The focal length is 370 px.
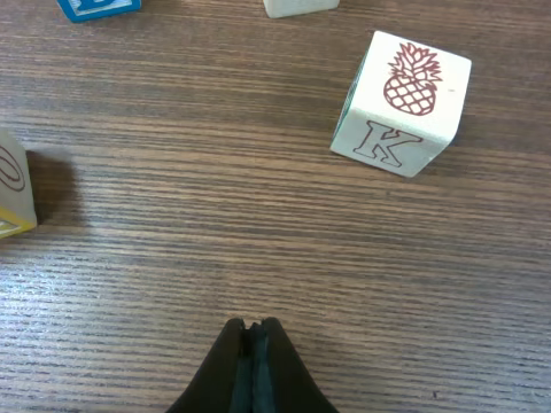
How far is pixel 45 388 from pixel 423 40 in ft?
0.595

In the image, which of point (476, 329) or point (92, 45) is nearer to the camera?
point (476, 329)

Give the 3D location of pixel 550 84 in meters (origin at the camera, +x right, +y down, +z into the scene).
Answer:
(0.108, -0.048, 0.151)

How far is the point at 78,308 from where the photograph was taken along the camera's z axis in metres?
0.111

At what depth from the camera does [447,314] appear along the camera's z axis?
12.0 centimetres

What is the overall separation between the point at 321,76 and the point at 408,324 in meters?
0.094

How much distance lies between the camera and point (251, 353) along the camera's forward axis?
0.088m

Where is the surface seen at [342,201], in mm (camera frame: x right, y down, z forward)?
(23, -2, 129)

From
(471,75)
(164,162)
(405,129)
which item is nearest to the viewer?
(405,129)

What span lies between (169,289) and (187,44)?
0.311 ft

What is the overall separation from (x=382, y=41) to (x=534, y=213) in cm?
8.0

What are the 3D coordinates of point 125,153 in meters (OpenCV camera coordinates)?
(-0.053, -0.019, 0.128)

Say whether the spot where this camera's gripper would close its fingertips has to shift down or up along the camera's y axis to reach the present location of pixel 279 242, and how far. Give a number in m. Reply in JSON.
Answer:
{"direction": "up", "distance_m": 0.022}

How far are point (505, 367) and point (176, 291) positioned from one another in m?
0.104

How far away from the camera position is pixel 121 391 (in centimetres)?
10.5

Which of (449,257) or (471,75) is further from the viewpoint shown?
(471,75)

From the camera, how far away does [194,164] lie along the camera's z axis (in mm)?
129

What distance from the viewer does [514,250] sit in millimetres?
128

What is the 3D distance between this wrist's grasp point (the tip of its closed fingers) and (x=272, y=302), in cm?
2.2

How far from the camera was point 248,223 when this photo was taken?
124mm

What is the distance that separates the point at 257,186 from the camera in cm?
12.8

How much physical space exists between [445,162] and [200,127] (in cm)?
8.9

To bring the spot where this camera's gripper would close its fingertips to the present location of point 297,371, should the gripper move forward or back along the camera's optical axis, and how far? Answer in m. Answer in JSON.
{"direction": "back", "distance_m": 0.029}

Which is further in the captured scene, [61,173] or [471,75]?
[471,75]

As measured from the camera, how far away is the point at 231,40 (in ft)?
0.481

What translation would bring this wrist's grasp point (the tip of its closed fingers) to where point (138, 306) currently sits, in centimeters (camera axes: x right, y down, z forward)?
(-3.6, -0.3, 1.8)

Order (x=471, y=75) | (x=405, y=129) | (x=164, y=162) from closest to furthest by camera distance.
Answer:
(x=405, y=129)
(x=164, y=162)
(x=471, y=75)
